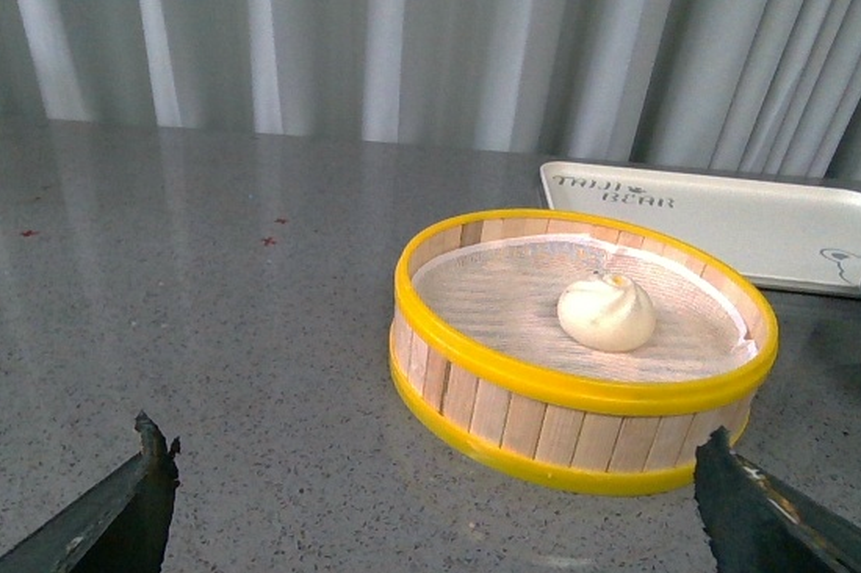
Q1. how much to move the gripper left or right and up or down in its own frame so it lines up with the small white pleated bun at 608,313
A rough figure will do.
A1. Right: 13 centimeters, down: 11 centimeters.

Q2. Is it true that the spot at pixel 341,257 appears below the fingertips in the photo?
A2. No.

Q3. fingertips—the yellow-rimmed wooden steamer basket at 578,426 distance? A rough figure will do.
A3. 22 centimeters.

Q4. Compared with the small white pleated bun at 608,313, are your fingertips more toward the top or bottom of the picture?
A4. Bottom.

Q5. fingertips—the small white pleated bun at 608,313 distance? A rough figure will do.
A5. 30 centimeters.

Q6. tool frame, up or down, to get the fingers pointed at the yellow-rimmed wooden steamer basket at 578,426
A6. Down.

